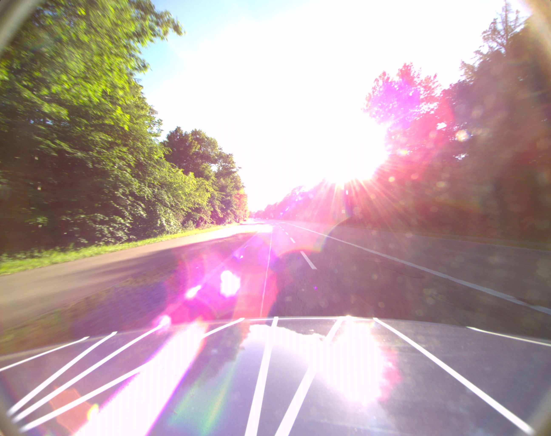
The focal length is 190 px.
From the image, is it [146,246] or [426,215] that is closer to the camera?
[146,246]

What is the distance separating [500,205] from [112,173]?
25555mm

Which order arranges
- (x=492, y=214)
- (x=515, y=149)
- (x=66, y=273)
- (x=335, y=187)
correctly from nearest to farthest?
1. (x=66, y=273)
2. (x=515, y=149)
3. (x=492, y=214)
4. (x=335, y=187)

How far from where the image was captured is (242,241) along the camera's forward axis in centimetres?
1412

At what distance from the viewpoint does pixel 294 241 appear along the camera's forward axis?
1334cm

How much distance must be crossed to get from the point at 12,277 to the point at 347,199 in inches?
1557

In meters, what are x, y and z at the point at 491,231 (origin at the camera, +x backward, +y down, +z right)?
(-14.19, 0.86, 15.75)

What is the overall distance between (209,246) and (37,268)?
20.9 feet

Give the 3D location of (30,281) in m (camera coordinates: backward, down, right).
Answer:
(-5.27, 1.66, -6.71)

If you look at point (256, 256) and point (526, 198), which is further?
point (526, 198)

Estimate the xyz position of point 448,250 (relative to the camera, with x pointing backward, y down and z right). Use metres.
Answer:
(-8.64, 1.33, 7.69)

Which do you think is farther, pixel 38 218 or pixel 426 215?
pixel 426 215

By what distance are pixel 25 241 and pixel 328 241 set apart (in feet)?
46.8

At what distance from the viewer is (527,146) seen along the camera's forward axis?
32.9 ft

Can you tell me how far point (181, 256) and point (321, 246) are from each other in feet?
23.0

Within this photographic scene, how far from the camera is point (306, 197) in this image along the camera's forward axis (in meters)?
78.3

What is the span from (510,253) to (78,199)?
19.3 metres

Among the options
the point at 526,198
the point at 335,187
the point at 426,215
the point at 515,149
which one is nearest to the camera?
the point at 515,149

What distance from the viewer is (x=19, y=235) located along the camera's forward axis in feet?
25.5

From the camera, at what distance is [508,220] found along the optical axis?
1474cm

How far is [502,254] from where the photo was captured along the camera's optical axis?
7437mm

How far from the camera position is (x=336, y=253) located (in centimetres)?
868

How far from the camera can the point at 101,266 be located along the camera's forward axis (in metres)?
6.98
